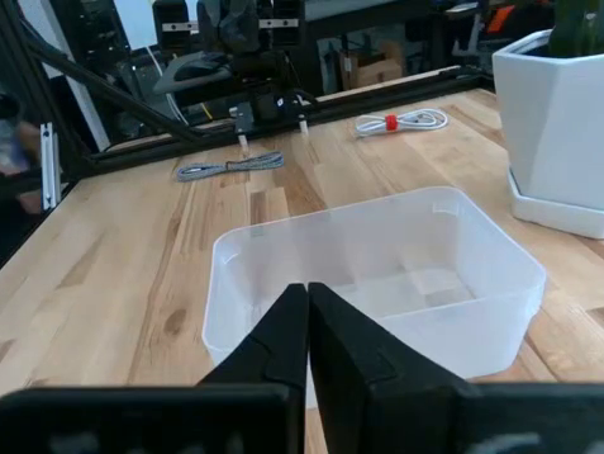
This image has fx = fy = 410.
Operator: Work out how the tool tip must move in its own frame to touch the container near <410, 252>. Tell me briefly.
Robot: Shift 10.7 centimeters right, 8.5 centimeters down and 22.2 centimeters forward.
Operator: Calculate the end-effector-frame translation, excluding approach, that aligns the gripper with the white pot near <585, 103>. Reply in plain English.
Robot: 20.7 centimeters right and 3.8 centimeters up to line up with the white pot near <585, 103>.
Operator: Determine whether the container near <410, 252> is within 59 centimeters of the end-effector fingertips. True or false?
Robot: true
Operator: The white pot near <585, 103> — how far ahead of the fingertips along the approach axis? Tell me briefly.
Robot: Close to 19.9 centimeters.
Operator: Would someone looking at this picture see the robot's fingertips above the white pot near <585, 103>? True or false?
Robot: False.
